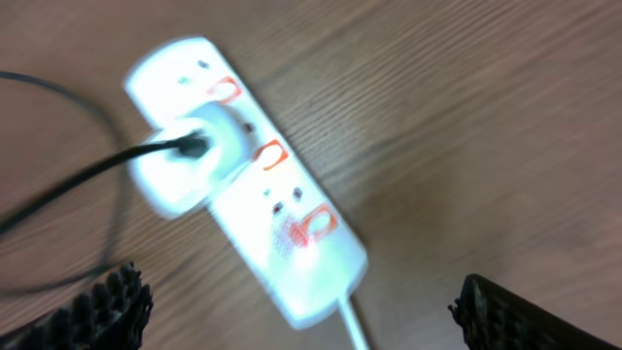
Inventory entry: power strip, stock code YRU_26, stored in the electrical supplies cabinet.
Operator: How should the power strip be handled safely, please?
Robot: Keep it dry and avoid touching the socket holes.
Operator: gripper has to go right for the white adapter at (186,165)? Reply YES or NO.
Robot: NO
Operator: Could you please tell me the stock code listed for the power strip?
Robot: YRU_26
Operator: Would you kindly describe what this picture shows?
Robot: A white power strip with red switches lies on a brown wooden surface, with a white adapter and a black cable attached, and dark gripper tips at the lower corners.
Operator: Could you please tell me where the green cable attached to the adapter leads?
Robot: The cable is black, leading off the left side.
Operator: How far is the white adapter at (186,165) beyond where the jaws currently end, along the gripper axis?
Robot: 9.6 centimeters
